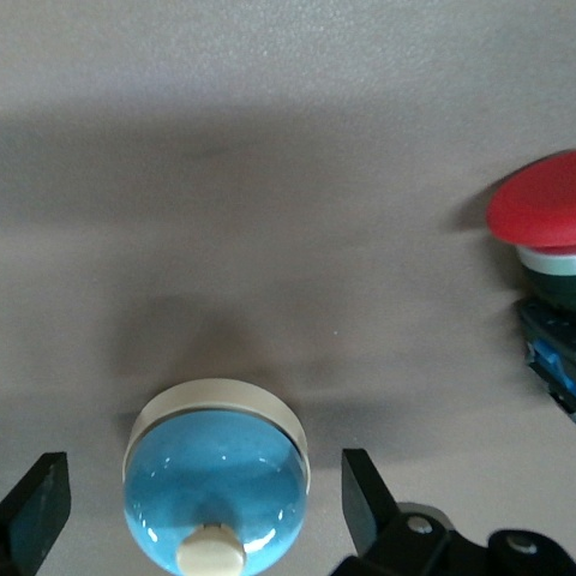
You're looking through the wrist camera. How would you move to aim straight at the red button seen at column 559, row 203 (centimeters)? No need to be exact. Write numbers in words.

eight centimetres to the right; nine centimetres up

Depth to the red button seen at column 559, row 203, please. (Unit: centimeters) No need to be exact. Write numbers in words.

eleven centimetres

